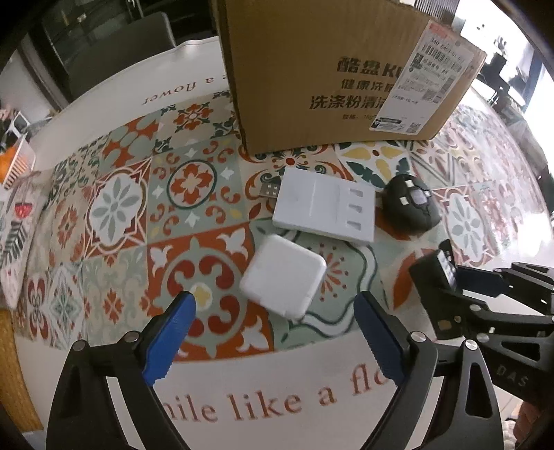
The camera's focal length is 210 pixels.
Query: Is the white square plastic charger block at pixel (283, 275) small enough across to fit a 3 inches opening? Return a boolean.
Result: true
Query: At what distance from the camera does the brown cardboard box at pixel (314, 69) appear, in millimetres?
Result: 104 millimetres
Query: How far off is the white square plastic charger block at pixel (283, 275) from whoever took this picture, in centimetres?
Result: 12.6 centimetres
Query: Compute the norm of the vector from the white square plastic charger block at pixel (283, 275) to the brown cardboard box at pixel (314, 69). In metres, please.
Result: 0.134 metres
